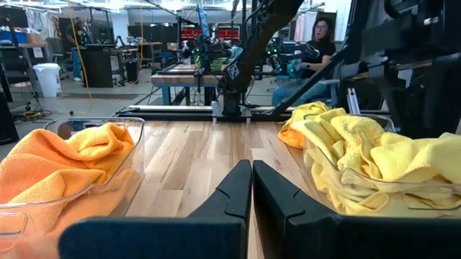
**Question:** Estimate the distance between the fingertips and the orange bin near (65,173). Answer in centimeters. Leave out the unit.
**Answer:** 27.8

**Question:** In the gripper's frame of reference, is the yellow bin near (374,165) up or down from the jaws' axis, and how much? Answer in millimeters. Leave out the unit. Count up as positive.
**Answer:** -89

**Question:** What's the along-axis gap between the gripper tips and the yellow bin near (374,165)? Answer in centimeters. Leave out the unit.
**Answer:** 17.2

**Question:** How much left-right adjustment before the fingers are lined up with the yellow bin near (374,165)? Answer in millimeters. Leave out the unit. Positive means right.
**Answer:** +175

